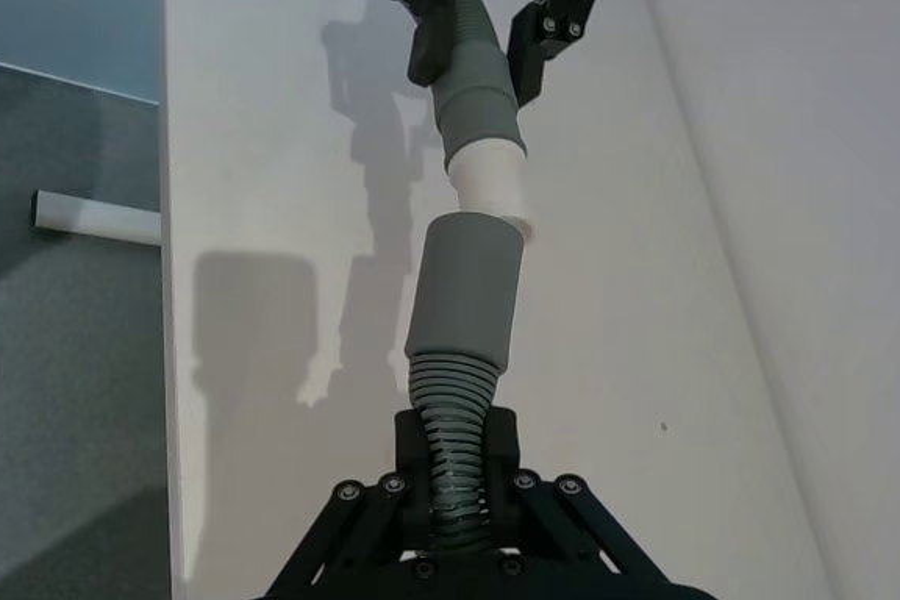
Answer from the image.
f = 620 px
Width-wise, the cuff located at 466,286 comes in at 2.8 cm.
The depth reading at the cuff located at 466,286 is 17.5 cm.
